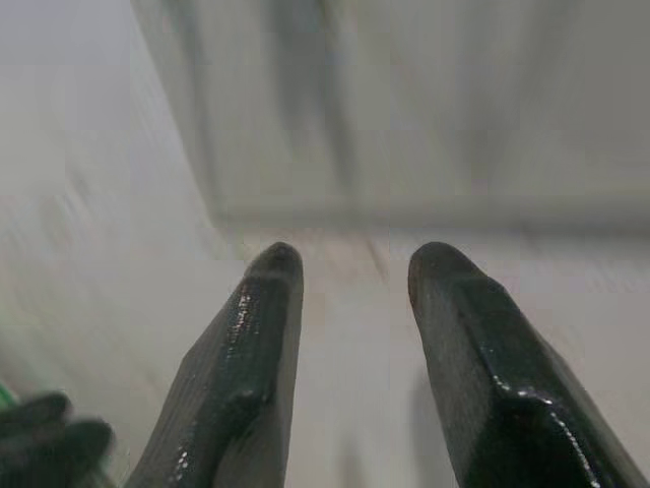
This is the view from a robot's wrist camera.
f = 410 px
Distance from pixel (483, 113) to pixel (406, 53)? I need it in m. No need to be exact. Around 0.02 meters, point to point.
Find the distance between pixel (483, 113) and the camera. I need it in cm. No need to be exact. It's about 9 centimeters away.
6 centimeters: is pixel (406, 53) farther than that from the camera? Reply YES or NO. YES
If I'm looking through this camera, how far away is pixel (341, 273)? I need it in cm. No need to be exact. That's 14 centimeters.
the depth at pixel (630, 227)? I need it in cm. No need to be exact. The depth is 8 centimeters.
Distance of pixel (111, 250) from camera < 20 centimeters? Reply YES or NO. NO
